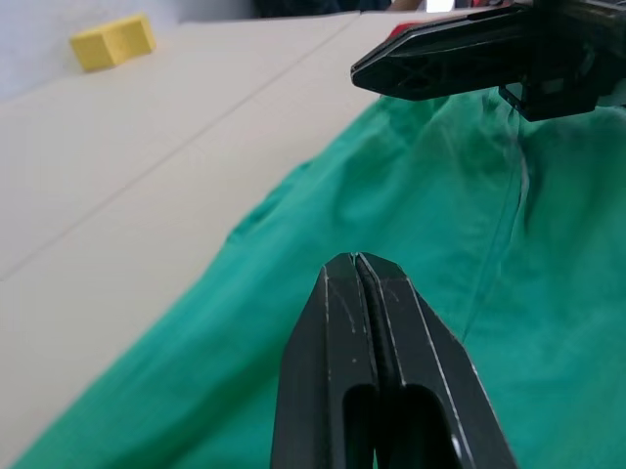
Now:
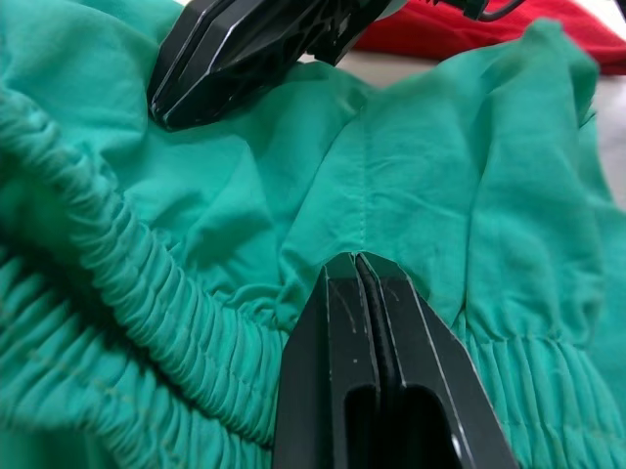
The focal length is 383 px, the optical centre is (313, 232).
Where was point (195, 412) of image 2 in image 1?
out of view
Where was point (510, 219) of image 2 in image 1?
out of view
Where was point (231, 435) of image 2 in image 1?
out of view
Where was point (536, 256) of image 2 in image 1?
out of view
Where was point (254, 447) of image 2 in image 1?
out of view
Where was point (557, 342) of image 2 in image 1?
out of view
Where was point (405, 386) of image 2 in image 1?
on the gripper
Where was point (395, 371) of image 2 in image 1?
on the gripper
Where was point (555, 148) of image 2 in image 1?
out of view
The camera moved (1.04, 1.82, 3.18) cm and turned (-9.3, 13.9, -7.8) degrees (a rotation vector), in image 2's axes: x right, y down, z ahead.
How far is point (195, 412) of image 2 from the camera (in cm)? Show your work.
In image 1: out of view, so can't triangulate
Depth: about 6.6 cm
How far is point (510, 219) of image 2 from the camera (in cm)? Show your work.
In image 1: out of view, so can't triangulate
Depth: about 10.1 cm
